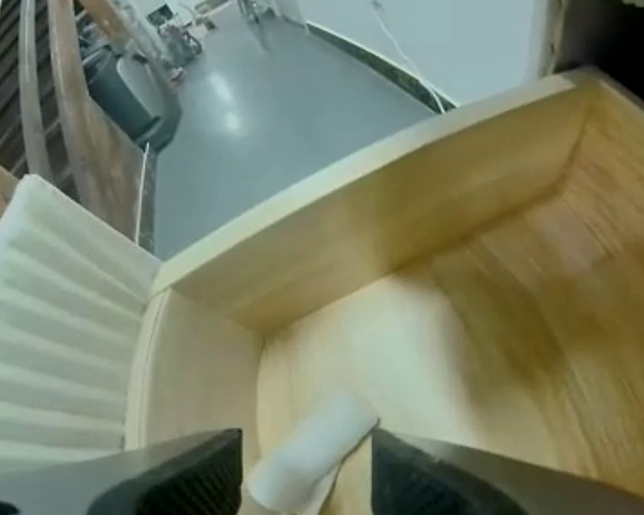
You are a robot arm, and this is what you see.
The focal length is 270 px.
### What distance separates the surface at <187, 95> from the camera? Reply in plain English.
The depth of the surface at <187, 95> is 1.938 metres.

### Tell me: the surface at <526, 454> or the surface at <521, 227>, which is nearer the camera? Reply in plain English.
Of the two, the surface at <526, 454> and the surface at <521, 227>, the one nearest the camera is the surface at <526, 454>.

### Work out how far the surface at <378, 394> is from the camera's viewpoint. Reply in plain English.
The distance between the lens and the surface at <378, 394> is 0.163 metres.

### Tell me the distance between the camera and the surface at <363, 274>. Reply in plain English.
In camera coordinates, the surface at <363, 274> has a depth of 0.185 metres.

